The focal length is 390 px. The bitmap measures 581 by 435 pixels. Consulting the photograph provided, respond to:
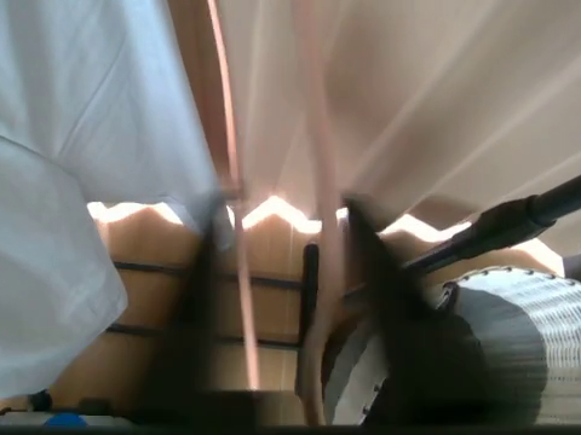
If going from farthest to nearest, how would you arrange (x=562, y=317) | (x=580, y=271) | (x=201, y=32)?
(x=580, y=271), (x=562, y=317), (x=201, y=32)

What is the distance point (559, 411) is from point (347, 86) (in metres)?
0.653

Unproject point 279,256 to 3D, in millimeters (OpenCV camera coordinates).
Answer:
(-31, 100, 985)

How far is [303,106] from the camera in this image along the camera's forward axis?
23.34 inches

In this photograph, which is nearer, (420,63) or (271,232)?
(420,63)

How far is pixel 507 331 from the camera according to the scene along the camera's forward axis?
80.2 centimetres

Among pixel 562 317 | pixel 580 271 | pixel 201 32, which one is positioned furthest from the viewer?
pixel 580 271

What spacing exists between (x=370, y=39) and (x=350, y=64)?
4.7 centimetres

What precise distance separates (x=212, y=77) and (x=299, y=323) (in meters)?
0.637

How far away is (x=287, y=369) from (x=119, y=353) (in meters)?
0.394

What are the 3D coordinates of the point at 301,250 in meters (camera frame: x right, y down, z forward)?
(0.027, 0.085, 1.001)

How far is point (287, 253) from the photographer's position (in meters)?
0.991

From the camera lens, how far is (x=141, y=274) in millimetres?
926

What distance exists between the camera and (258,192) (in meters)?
0.921

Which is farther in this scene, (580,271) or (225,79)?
(580,271)

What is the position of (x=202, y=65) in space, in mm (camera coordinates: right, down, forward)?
(-112, -193, 491)

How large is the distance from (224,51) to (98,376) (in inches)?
30.40

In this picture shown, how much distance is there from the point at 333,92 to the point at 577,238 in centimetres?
73.2

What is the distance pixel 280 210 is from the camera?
3.279 feet

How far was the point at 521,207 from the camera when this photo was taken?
27.5 cm

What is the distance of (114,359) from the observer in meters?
0.868

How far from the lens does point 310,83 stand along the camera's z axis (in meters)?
0.543
